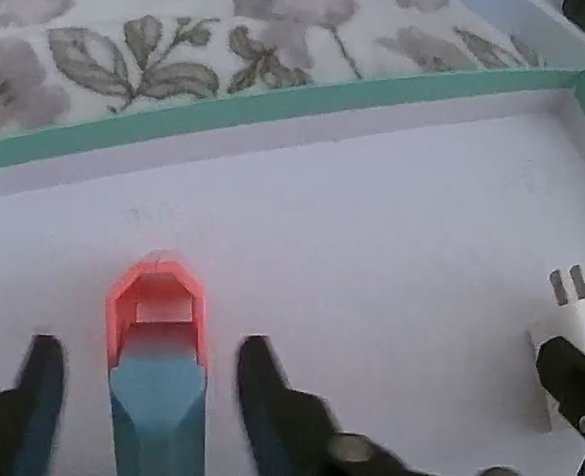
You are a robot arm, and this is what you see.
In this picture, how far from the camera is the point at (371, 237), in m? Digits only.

0.193

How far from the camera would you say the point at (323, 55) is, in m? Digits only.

0.232

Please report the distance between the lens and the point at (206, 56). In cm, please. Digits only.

22.0

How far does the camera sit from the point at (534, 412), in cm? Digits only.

17.5

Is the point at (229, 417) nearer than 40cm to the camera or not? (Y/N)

Y.

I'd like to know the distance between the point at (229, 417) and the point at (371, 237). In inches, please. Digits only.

3.2

